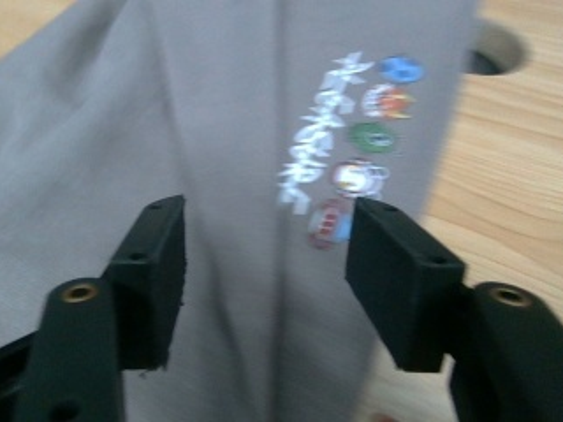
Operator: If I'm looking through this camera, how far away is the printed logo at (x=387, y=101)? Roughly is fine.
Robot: 7 in
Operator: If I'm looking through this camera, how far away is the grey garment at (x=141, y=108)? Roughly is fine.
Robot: 7 in
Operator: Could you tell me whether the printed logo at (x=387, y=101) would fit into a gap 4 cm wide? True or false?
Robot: true
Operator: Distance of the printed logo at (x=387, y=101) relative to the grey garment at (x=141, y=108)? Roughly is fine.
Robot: 4 in
